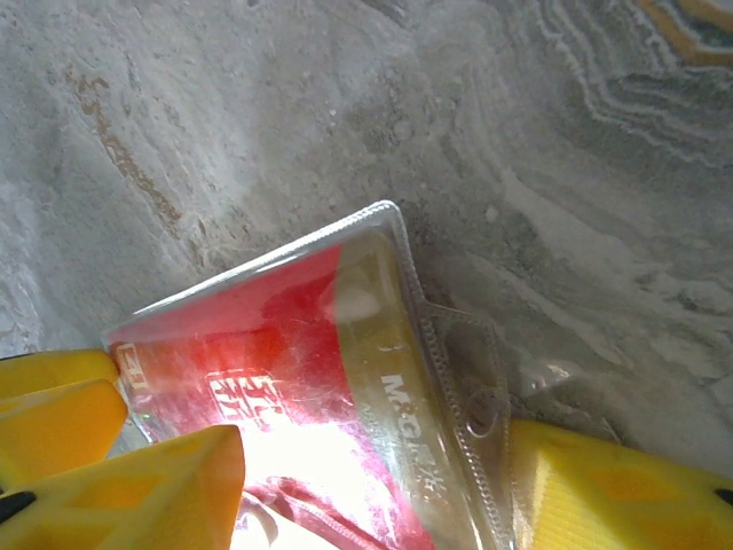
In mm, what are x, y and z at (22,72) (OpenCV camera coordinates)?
(-134, -79, 172)

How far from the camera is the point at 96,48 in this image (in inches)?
5.53

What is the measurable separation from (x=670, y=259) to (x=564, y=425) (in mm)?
37

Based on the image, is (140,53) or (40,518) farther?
(140,53)

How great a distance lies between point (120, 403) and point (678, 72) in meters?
0.165

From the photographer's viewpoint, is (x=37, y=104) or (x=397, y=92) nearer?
(x=397, y=92)

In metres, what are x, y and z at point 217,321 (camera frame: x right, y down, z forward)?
(-0.043, 0.013, 0.127)

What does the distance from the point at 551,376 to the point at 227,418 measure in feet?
0.312

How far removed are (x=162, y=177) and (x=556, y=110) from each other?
11.6 centimetres

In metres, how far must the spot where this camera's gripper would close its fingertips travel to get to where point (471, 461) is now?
0.020

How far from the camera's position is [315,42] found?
9.5cm

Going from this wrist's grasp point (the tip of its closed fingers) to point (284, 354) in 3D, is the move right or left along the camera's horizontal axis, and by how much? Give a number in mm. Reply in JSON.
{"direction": "left", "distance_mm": 22}

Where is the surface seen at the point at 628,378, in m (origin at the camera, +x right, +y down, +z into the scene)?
(0.045, 0.018, 0.077)

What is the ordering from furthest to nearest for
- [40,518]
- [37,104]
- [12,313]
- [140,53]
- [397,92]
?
1. [12,313]
2. [37,104]
3. [140,53]
4. [397,92]
5. [40,518]

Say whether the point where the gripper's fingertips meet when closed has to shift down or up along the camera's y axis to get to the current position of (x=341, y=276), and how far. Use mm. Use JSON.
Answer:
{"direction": "up", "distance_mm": 35}

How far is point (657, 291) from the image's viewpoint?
2.80 inches

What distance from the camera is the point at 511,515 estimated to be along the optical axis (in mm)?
90

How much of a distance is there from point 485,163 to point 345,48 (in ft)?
0.125

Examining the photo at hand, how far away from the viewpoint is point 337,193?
10.2 cm

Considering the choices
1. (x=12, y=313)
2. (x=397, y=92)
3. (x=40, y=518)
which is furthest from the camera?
(x=12, y=313)

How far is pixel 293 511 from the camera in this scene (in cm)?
12.9

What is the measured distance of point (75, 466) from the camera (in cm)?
12.5

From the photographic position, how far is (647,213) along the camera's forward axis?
0.226 feet

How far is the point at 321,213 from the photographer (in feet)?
0.349

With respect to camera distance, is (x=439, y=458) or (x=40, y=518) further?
(x=439, y=458)

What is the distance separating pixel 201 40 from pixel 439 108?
2.76 inches

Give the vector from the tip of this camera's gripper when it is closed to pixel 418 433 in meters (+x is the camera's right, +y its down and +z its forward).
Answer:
(0.009, -0.003, -0.002)
